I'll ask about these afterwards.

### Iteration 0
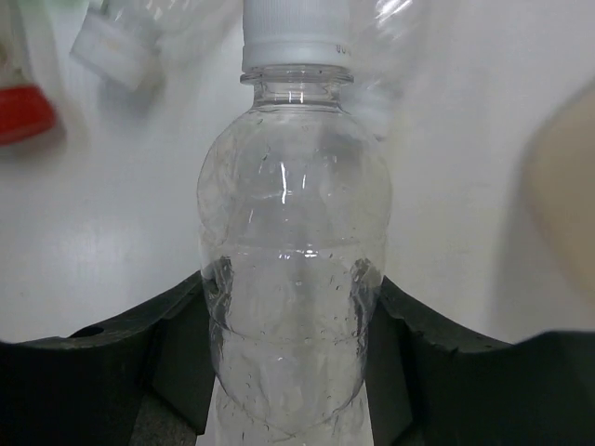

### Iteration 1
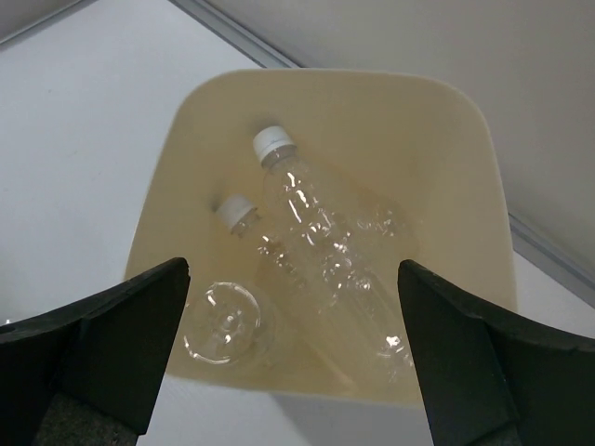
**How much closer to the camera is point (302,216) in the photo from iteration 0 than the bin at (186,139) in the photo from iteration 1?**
15.3 cm

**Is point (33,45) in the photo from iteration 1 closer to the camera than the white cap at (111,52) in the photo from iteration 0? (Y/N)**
N

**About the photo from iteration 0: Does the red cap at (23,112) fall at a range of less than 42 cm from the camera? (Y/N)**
Y

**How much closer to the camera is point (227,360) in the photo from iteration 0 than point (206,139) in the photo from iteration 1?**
16.3 cm

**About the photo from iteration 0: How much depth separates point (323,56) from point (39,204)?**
about 11.4 cm

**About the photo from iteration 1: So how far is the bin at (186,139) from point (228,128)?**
about 4.1 cm

